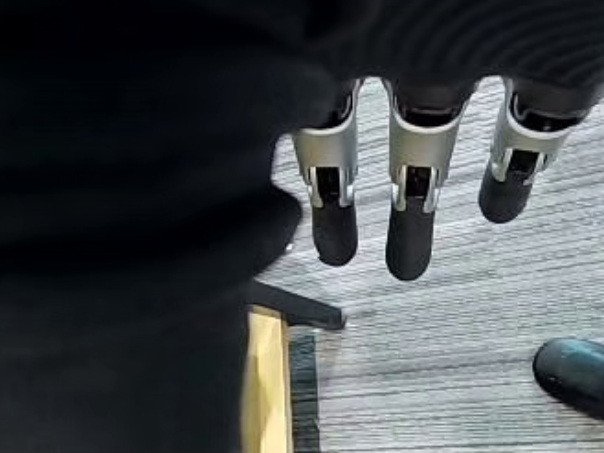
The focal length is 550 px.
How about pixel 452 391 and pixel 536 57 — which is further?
pixel 452 391

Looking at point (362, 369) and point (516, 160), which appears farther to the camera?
point (362, 369)

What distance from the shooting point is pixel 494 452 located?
0.523 meters

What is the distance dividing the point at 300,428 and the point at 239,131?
636 millimetres

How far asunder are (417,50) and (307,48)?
0.021 metres

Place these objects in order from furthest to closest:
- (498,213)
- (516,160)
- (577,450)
(577,450) → (498,213) → (516,160)

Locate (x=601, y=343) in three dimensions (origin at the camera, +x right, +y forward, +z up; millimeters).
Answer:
(286, 495, -111)

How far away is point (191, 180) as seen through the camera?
50 mm

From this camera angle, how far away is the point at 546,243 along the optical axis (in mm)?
549

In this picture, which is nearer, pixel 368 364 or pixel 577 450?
pixel 577 450

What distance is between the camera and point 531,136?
4.58 inches

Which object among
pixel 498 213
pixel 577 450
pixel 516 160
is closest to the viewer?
pixel 516 160

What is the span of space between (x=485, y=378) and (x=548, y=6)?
0.541 meters

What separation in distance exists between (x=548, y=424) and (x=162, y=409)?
546 mm

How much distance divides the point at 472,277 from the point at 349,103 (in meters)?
0.503

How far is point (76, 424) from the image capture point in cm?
5.2

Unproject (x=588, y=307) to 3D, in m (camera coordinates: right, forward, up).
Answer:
(0.282, 0.514, -0.078)

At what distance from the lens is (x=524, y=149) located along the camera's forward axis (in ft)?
0.413

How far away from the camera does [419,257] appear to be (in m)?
0.182

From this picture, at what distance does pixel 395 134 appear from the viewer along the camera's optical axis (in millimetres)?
132

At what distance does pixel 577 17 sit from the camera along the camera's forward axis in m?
0.064

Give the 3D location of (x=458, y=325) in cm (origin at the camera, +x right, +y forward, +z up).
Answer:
(16.7, 57.3, -10.6)
